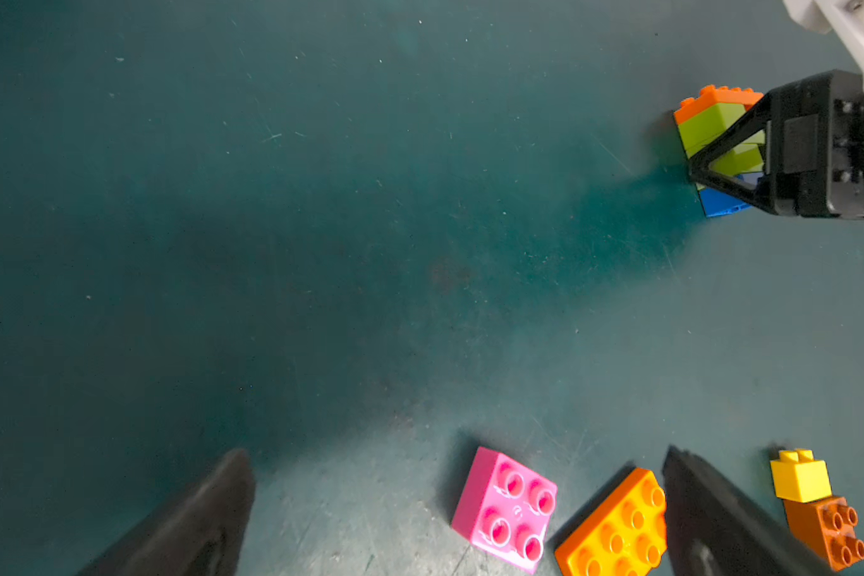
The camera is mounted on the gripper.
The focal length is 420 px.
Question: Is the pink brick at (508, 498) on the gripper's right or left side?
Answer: Going by the photo, right.

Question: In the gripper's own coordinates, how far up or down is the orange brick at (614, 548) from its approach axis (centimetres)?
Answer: Target offset 11.3 cm down.

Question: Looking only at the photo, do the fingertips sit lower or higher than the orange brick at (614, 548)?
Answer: The fingertips are higher in the photo.

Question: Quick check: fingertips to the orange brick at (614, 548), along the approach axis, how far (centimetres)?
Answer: Roughly 4.8 cm ahead of the tips.

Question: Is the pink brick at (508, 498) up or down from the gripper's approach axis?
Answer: You'd move down.

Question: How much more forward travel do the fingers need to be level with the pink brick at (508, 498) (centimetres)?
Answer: Roughly 4.3 cm.

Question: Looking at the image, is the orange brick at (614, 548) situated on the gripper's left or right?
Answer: Going by the photo, right.

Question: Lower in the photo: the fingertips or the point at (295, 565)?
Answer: The point at (295, 565) is lower in the photo.

